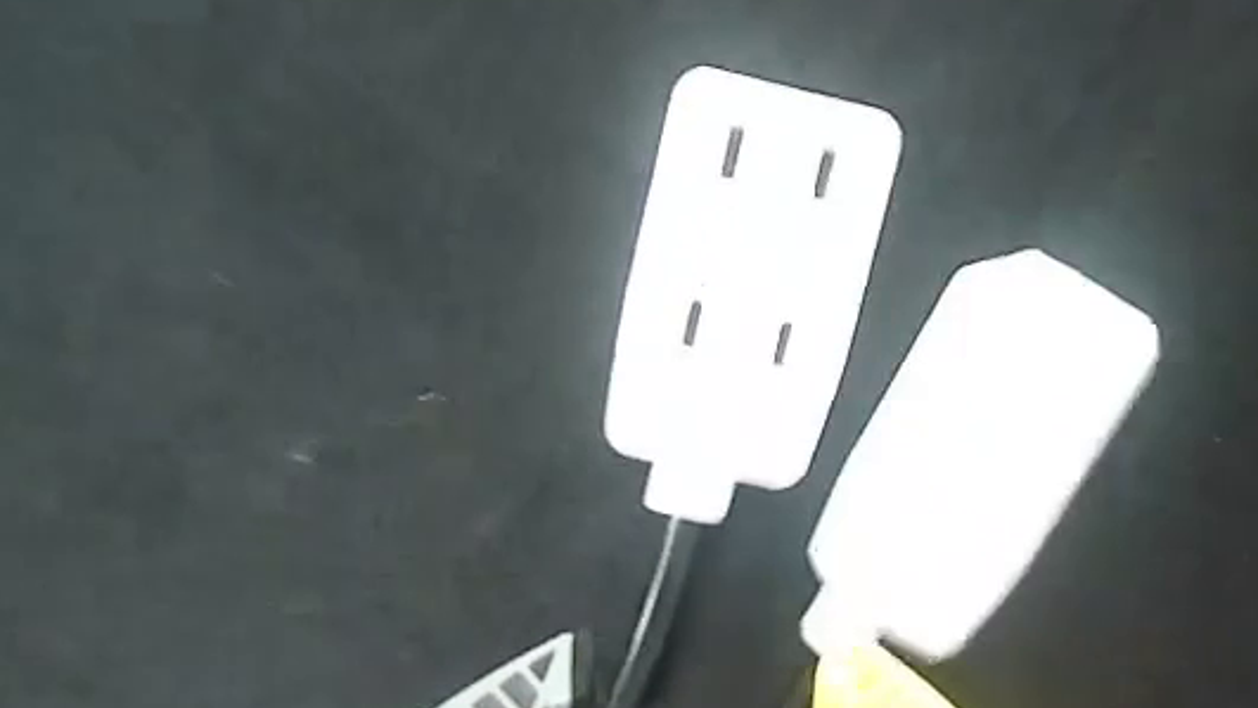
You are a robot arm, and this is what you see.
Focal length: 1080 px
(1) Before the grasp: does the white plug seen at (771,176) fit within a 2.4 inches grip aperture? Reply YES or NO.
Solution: YES
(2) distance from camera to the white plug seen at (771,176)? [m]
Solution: 0.143 meters
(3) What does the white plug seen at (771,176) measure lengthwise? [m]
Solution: 0.060 meters
